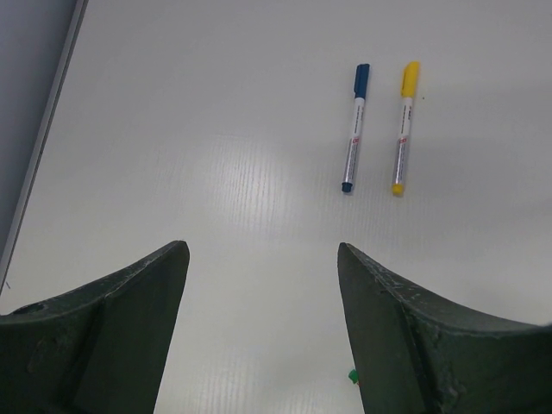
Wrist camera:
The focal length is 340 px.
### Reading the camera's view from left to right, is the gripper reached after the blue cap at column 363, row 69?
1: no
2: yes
1

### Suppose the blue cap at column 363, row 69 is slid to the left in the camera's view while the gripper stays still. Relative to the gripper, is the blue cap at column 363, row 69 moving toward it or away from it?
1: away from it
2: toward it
2

